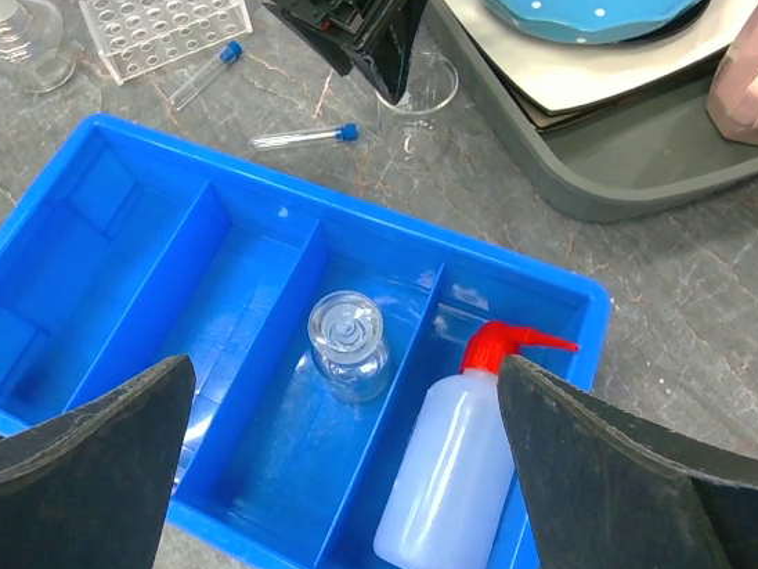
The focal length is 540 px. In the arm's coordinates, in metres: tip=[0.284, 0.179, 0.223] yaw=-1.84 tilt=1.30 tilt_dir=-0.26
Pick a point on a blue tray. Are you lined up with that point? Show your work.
Blue tray: at (39, 331)
Where the gripper would land if lowered straight down: (361, 457)
Offset right in the picture ≈ -0.223 m
Offset up in the picture ≈ 0.094 m
Picture right, in the arm's axes = (cos(yaw), sin(yaw)) = (cos(-1.84), sin(-1.84)) = (-0.266, -0.964)
Picture up, in the arm's axes = (-sin(yaw), cos(yaw)) = (0.964, -0.266)
Move = offset right * picture right + offset up * picture up = -0.223 * (-0.266, -0.964) + 0.094 * (0.964, -0.266) = (0.150, 0.190) m
Target = tip + move = (0.284, 0.179) + (0.150, 0.190) = (0.434, 0.369) m
Distance to move = sqrt(0.150^2 + 0.190^2) = 0.242 m
Lined up (within 0.02 m)? 0.242 >= 0.02, so no
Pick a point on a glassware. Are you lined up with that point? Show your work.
Glassware: at (346, 327)
Where the gripper would land if lowered straight down: (361, 457)
Offset right in the picture ≈ -0.005 m
Offset up in the picture ≈ 0.059 m
Picture right, in the arm's axes = (cos(yaw), sin(yaw)) = (cos(-1.84), sin(-1.84)) = (-0.266, -0.964)
Picture up, in the arm's axes = (-sin(yaw), cos(yaw)) = (0.964, -0.266)
Move = offset right * picture right + offset up * picture up = -0.005 * (-0.266, -0.964) + 0.059 * (0.964, -0.266) = (0.058, -0.011) m
Target = tip + move = (0.284, 0.179) + (0.058, -0.011) = (0.342, 0.168) m
Distance to move = sqrt(0.058^2 + (-0.011)^2) = 0.059 m
Lined up (within 0.02 m)? 0.059 >= 0.02, so no
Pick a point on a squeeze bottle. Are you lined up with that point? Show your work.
Squeeze bottle: at (439, 524)
Where the gripper would land if lowered straight down: (361, 457)
Offset right in the picture ≈ 0.038 m
Offset up in the picture ≈ -0.034 m
Picture right, in the arm's axes = (cos(yaw), sin(yaw)) = (cos(-1.84), sin(-1.84)) = (-0.266, -0.964)
Picture up, in the arm's axes = (-sin(yaw), cos(yaw)) = (0.964, -0.266)
Move = offset right * picture right + offset up * picture up = 0.038 * (-0.266, -0.964) + (-0.034) * (0.964, -0.266) = (-0.043, -0.028) m
Target = tip + move = (0.284, 0.179) + (-0.043, -0.028) = (0.241, 0.151) m
Distance to move = sqrt((-0.043)^2 + (-0.028)^2) = 0.051 m
Lined up (within 0.02 m)? 0.051 >= 0.02, so no
